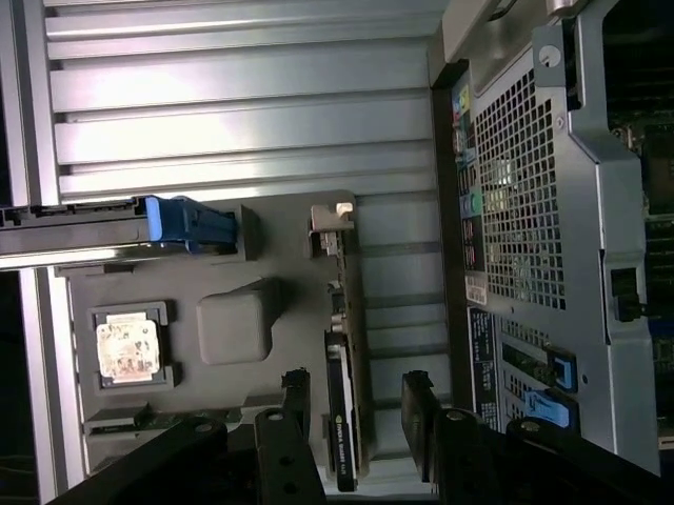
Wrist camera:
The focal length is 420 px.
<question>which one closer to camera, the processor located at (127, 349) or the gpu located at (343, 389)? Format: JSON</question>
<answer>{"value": "gpu"}</answer>
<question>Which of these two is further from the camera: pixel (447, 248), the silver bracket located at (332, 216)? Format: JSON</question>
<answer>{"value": "pixel (447, 248)"}</answer>
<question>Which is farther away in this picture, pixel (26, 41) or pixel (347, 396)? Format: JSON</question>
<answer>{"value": "pixel (26, 41)"}</answer>
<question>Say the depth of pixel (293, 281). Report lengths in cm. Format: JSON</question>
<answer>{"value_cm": 31.6}</answer>
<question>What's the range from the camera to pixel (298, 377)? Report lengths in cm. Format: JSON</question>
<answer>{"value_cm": 13.8}</answer>
